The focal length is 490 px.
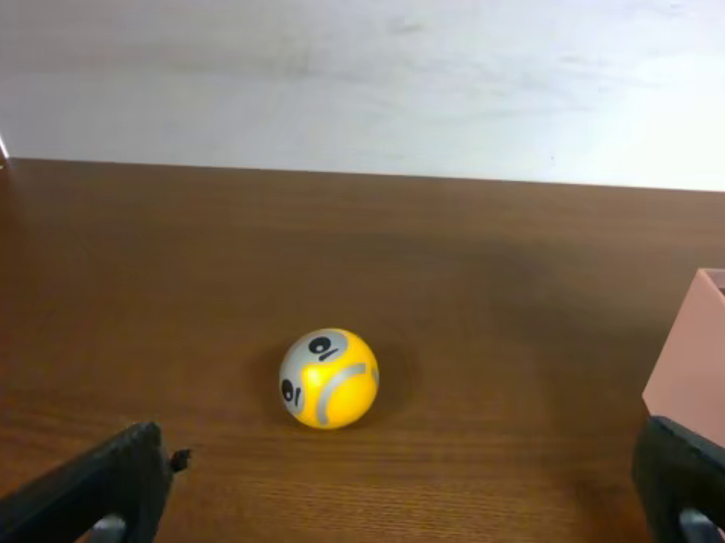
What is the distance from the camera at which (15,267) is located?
0.46 m

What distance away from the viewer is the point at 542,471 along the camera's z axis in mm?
269

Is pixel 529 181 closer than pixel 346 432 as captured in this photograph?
No

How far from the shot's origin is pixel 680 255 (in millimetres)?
449

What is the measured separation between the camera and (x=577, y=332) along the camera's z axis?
0.36m

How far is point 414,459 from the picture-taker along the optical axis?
0.28 meters

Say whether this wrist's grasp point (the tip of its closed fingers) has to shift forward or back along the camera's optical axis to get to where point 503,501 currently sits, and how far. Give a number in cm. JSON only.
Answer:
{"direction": "forward", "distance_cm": 16.1}

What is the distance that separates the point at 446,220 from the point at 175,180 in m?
0.34

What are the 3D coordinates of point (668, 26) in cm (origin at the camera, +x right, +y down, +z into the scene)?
(32.3, -26.0, 48.8)

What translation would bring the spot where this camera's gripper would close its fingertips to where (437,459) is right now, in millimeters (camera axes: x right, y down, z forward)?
(36, 75, 185)

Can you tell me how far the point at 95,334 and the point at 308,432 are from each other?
0.19 m

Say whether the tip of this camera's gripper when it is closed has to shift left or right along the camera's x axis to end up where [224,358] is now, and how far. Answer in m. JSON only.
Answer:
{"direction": "left", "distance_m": 0.105}

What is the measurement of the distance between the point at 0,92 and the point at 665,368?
0.78 m

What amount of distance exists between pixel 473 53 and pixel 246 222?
30.8cm

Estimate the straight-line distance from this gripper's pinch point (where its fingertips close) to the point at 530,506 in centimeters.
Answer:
20.0

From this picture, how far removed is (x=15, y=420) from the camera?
0.32 metres

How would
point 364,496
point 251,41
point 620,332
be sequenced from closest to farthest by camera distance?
point 364,496 < point 620,332 < point 251,41

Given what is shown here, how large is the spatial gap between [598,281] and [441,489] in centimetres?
25.4

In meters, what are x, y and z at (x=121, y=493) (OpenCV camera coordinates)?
(-0.039, 0.037, 0.084)

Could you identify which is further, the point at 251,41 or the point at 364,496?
the point at 251,41

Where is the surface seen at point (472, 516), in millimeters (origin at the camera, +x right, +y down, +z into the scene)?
(57, 128, 250)

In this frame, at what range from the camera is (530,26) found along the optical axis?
1.672 ft

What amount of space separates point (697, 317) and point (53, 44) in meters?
0.71

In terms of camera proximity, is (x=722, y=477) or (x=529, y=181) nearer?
(x=722, y=477)

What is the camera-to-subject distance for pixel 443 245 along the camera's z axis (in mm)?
476

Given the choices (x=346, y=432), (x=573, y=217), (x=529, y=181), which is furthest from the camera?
(x=529, y=181)

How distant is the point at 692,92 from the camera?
51.6cm
